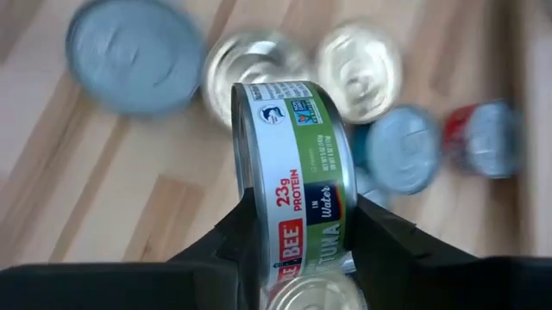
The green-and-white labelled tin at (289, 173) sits 8.2cm from the camera.
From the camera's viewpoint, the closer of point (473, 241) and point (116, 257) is point (116, 257).
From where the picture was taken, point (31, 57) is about 19.1cm away.
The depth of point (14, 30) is 18.8cm.
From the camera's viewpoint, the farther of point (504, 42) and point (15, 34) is point (504, 42).
